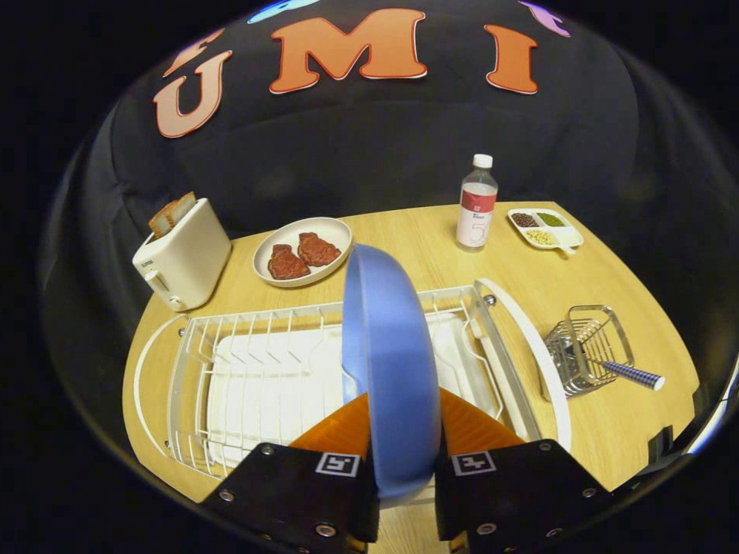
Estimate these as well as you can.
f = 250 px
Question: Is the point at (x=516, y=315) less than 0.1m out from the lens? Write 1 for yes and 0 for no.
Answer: 0

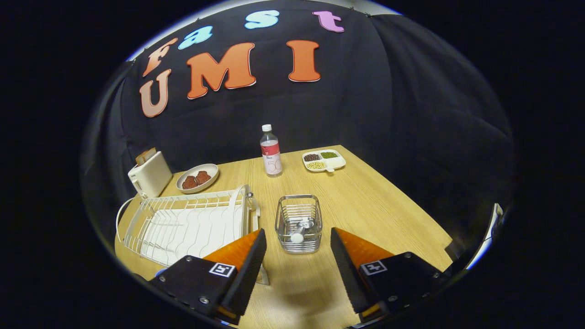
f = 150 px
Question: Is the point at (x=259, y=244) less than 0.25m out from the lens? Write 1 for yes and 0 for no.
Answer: 1

